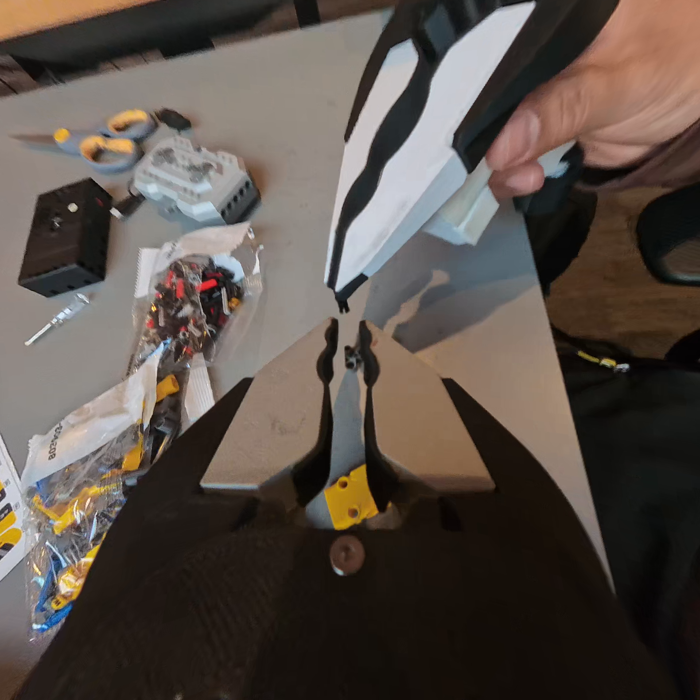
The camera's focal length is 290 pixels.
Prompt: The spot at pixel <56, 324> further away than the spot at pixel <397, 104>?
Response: Yes

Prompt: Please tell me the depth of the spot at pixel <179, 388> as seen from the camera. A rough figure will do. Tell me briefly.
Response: Roughly 21cm.

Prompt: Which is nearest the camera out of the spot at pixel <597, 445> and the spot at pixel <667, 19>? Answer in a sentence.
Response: The spot at pixel <667, 19> is the nearer one.

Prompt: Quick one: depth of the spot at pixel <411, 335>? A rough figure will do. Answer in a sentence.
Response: Its depth is about 20cm.

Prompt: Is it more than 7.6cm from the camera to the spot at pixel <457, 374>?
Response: Yes

